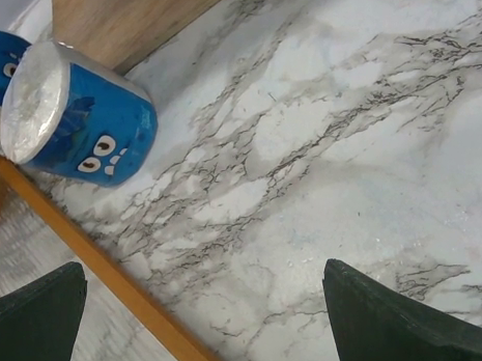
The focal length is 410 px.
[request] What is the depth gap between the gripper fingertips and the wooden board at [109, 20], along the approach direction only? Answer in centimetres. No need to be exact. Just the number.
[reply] 39
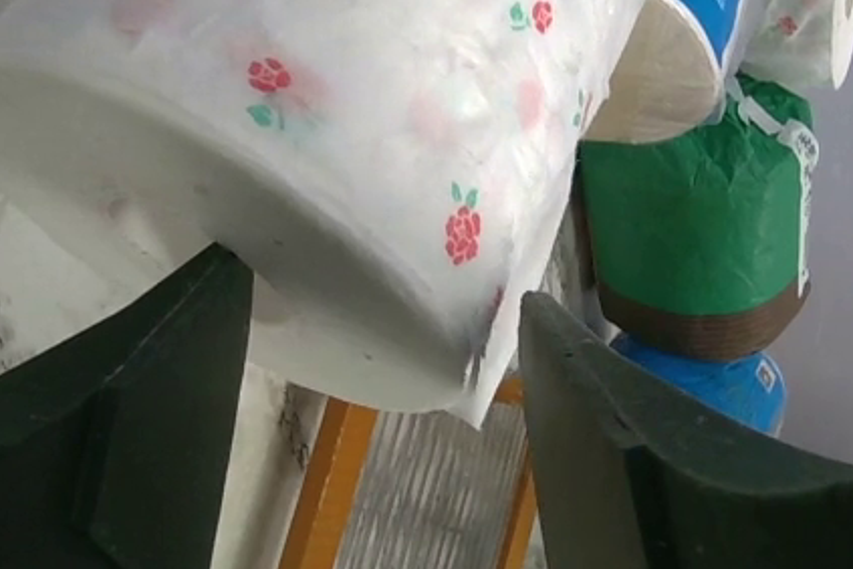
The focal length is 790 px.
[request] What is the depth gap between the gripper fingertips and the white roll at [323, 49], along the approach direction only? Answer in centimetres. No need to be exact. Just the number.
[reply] 1
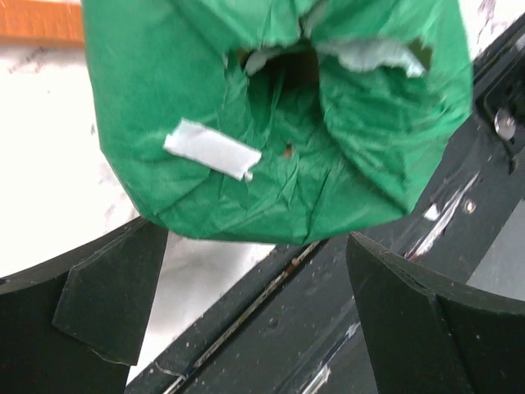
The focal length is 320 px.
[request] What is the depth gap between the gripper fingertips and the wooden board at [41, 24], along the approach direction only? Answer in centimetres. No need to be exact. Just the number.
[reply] 8
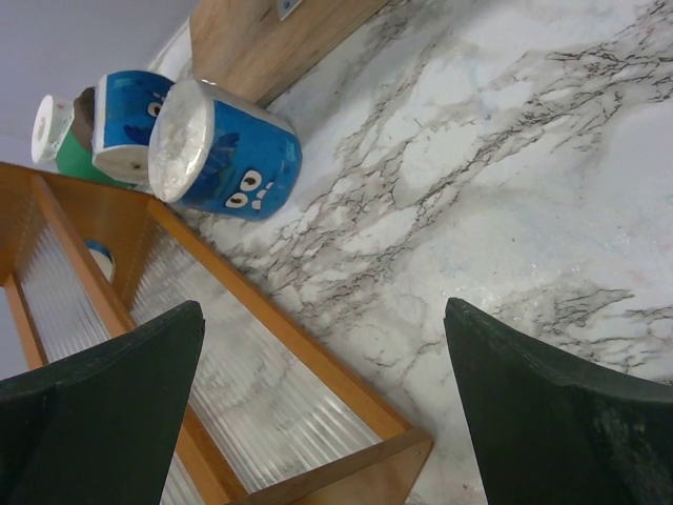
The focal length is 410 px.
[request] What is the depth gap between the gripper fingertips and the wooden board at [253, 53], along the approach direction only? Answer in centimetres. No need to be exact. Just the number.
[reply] 39
